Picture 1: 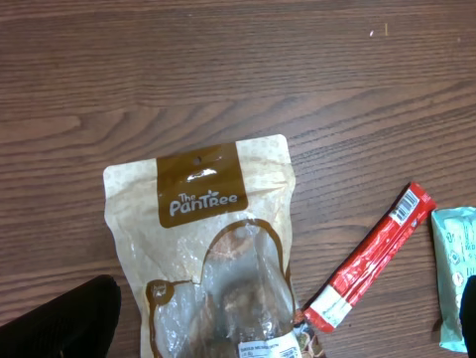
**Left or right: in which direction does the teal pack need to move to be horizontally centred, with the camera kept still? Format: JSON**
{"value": "left"}

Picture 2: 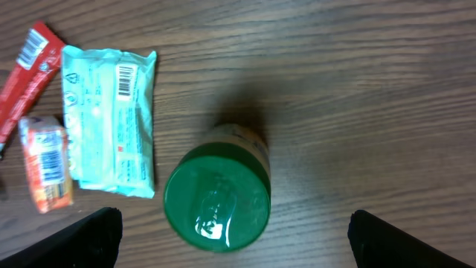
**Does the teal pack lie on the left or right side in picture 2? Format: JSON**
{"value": "left"}

